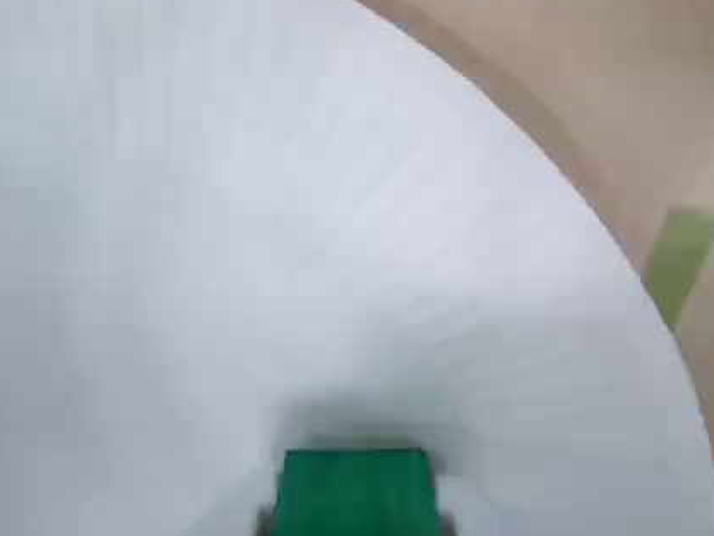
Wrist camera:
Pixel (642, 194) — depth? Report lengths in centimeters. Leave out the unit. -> 10.7
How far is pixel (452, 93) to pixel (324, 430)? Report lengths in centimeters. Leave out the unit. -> 7.0
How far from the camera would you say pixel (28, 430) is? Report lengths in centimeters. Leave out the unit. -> 12.7
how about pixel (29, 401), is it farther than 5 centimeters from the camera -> yes
